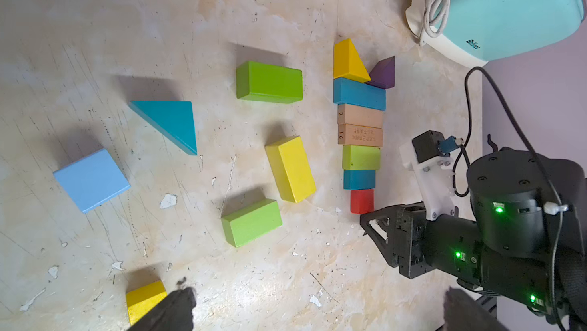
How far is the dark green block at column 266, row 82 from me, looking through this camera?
Depth: 25.4 centimetres.

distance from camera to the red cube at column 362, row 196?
Around 35.9 centimetres.

